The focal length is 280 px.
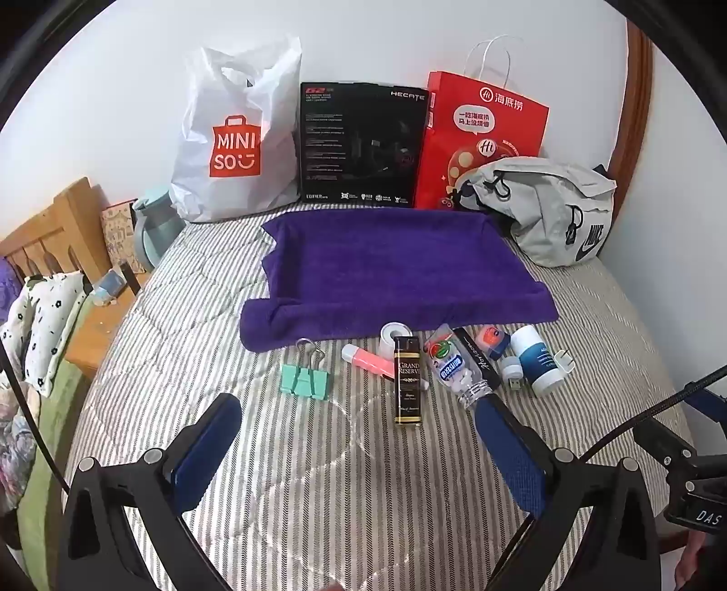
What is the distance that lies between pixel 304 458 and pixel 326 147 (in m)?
0.451

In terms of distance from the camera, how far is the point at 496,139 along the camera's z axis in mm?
365

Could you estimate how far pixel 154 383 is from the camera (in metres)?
0.233

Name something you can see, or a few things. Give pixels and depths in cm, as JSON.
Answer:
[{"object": "bare purple towel", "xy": [395, 268], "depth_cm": 36.2}]

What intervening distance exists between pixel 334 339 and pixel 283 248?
0.137 m

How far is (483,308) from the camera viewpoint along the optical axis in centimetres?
29.3

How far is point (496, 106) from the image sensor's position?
0.322m

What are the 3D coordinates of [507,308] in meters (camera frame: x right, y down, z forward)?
(0.175, -0.009, 0.296)

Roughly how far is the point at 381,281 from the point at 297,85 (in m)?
0.347

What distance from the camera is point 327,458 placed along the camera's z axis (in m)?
0.204

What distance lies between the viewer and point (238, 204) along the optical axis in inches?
16.37

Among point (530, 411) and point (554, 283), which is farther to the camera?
point (554, 283)

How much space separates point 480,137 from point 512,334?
1.081ft

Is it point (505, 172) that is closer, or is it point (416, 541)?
point (416, 541)

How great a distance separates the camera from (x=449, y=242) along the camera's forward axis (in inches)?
16.54

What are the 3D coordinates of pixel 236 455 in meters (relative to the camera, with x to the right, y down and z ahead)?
(-0.103, 0.118, 0.198)

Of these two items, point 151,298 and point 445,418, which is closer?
point 445,418

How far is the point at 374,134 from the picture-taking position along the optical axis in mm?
394
